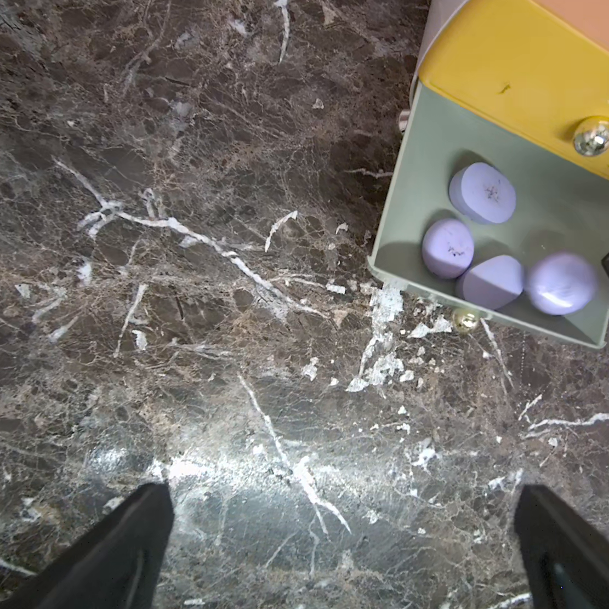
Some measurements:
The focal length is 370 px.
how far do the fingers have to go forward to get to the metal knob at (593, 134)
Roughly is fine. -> Estimated 18 cm.
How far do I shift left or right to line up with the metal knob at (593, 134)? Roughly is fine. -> Close to 16 cm right.
